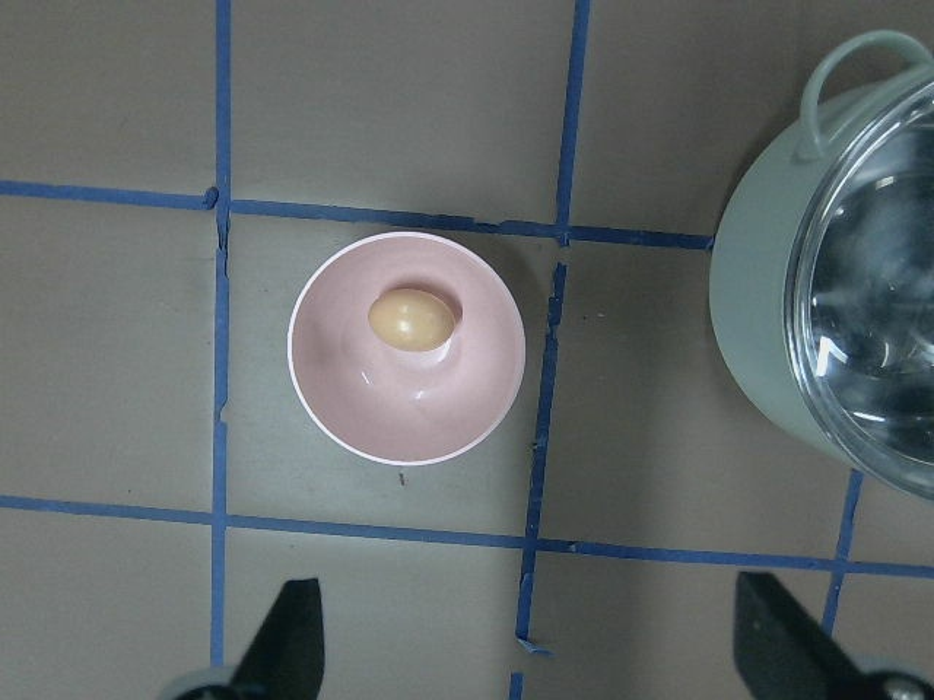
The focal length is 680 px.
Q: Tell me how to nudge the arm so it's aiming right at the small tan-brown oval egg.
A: 5.2 cm left; 4.8 cm up
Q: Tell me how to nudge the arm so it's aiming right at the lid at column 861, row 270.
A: 24.5 cm right; 8.1 cm up
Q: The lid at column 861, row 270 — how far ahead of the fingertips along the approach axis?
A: approximately 29.2 cm
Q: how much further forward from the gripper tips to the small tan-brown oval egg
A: approximately 29.1 cm
